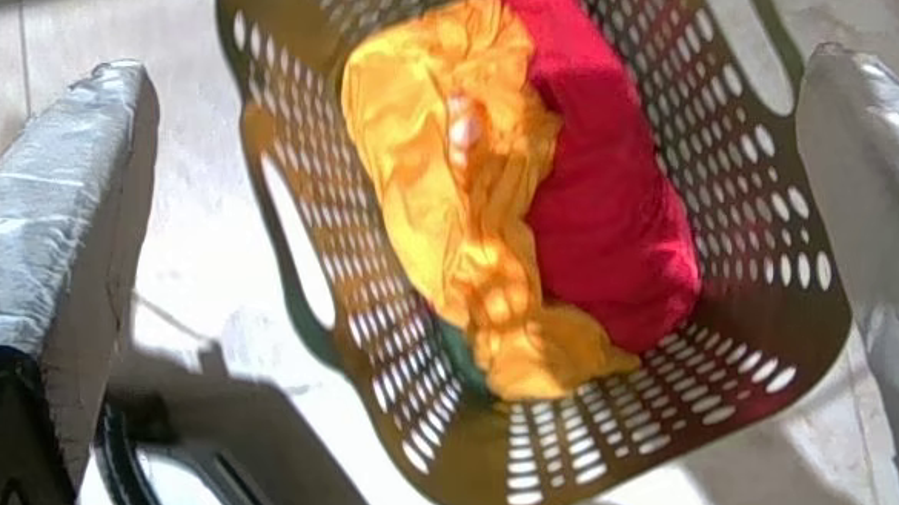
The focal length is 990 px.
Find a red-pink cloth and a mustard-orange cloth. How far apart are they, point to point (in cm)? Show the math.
Red-pink cloth: pixel (609, 214), depth ≈ 72.2 cm
Mustard-orange cloth: pixel (451, 126), depth ≈ 78.2 cm
Offset across the image ≈ 12.9 cm
Depth offset = 78.2 − 72.2 = 6.0 cm
Straight-line distance = √(offset across the image² + depth offset²) = √(12.9² + 6.0²) = 14.2 cm
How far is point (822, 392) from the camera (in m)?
0.784
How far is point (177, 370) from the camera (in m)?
0.851
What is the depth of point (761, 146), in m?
0.564
